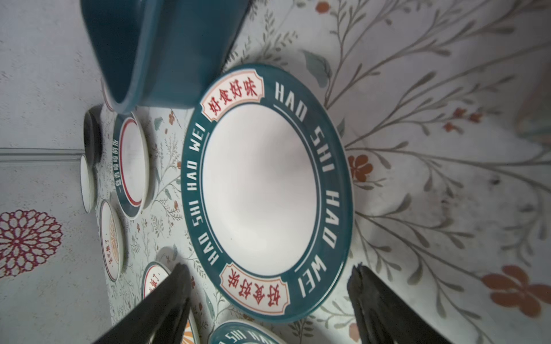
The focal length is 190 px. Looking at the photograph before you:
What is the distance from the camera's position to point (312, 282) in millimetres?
122

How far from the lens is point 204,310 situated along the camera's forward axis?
23.1cm

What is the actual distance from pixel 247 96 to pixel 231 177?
7.3cm

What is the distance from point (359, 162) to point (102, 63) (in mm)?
266

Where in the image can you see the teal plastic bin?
(167,44)

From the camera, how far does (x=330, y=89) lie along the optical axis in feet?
0.399

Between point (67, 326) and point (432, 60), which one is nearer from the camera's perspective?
point (432, 60)

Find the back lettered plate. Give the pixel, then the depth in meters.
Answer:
[259, 194], 0.164 meters

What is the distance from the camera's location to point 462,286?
0.285 ft

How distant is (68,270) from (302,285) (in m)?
0.824

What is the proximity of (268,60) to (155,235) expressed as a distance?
0.310m

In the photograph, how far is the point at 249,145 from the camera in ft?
0.553

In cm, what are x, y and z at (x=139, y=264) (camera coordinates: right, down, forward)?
(-26.2, 17.8, 37.5)

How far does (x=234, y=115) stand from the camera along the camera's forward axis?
170 mm

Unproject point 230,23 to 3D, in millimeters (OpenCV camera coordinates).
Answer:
(-35, -107, 153)

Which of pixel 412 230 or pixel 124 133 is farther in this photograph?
pixel 124 133

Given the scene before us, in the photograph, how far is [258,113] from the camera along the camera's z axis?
15.4 centimetres

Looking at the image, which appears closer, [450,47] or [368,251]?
[450,47]

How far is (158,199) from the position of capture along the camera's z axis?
29.9cm
